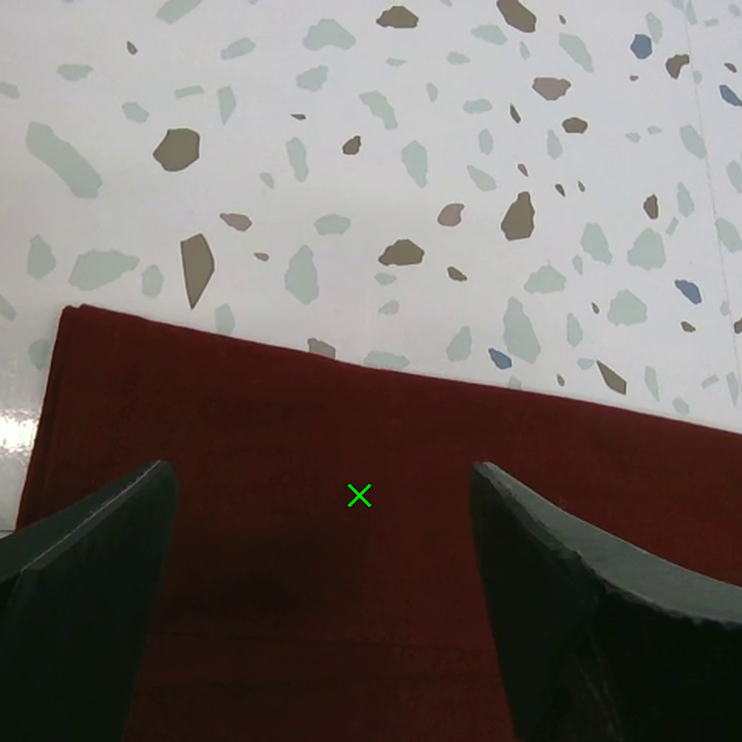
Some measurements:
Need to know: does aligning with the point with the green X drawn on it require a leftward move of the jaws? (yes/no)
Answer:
No
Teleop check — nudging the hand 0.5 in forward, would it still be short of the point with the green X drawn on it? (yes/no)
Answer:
Yes
